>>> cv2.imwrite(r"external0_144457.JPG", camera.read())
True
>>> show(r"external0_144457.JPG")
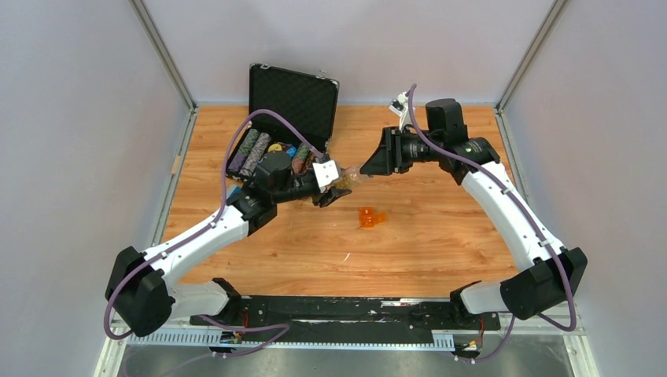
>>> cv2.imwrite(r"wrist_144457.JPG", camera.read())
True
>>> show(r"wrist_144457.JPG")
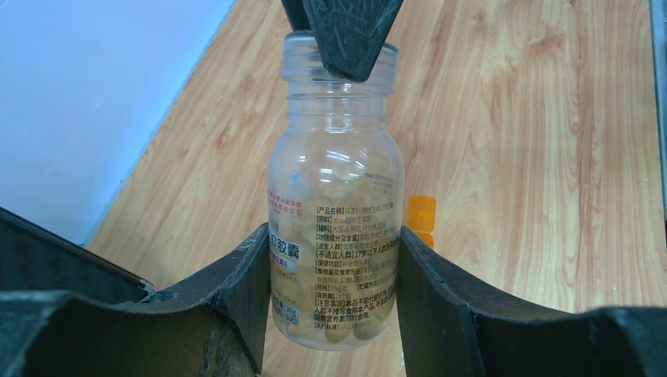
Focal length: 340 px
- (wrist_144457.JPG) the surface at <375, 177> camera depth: 4.1 inches
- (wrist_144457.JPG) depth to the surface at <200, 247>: 18.0 inches
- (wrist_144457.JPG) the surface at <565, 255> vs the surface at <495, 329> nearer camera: the surface at <495, 329>
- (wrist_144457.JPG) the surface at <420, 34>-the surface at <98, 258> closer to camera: the surface at <98, 258>
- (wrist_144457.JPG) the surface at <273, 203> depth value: 4.4 inches
